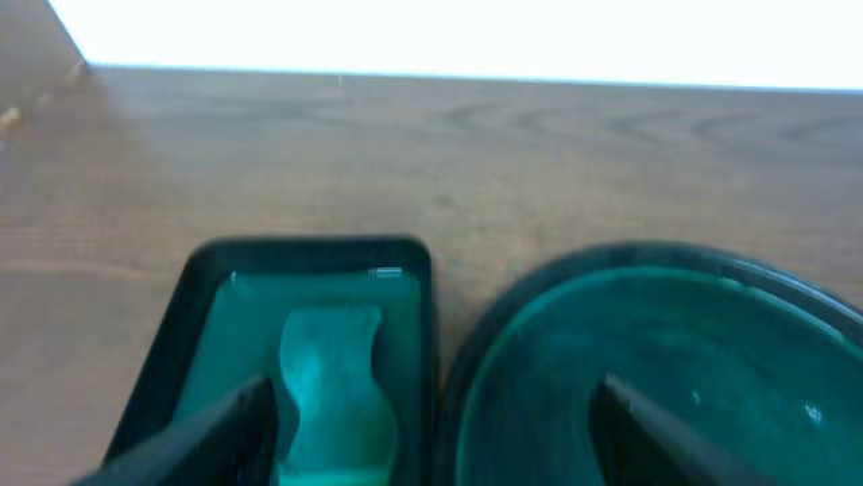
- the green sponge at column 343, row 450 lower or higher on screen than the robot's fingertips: Lower.
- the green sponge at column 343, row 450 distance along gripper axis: 0.109 m.
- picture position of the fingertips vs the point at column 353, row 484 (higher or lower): Higher.
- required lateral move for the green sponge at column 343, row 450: Left.
